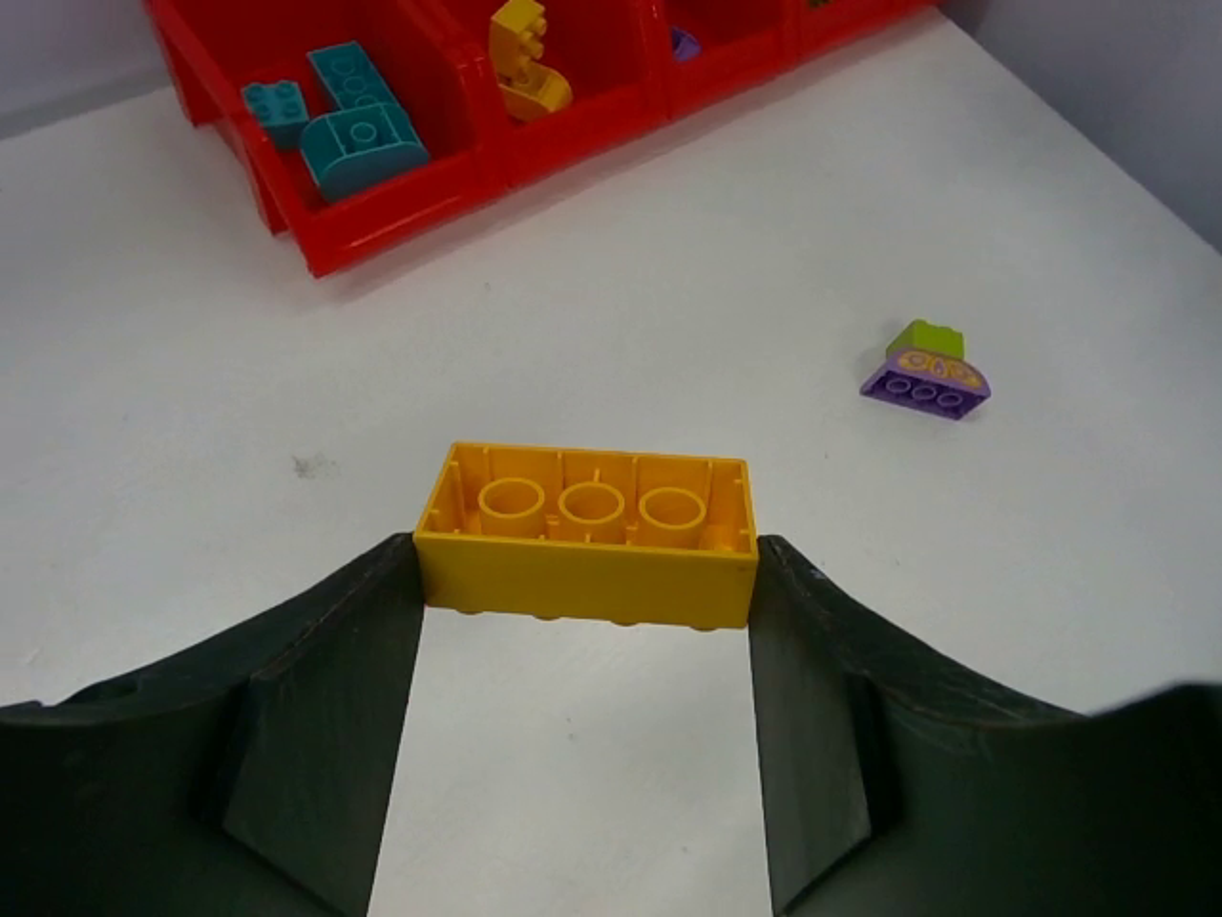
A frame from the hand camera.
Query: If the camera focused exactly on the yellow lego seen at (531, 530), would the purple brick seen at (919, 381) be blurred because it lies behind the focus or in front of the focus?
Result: behind the focus
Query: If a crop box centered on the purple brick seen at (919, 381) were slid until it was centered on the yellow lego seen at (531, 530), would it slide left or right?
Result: left
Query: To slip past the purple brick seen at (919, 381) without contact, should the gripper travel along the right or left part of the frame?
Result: left
